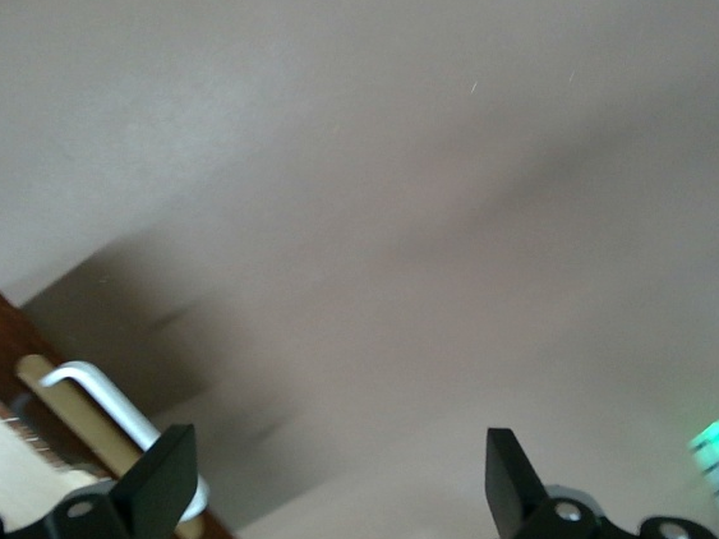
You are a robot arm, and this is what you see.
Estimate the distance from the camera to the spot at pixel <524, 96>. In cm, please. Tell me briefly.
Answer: Roughly 44.1 centimetres from the viewpoint.
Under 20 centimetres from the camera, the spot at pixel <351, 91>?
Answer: No
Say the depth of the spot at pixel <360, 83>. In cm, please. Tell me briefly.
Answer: 44.1 centimetres.
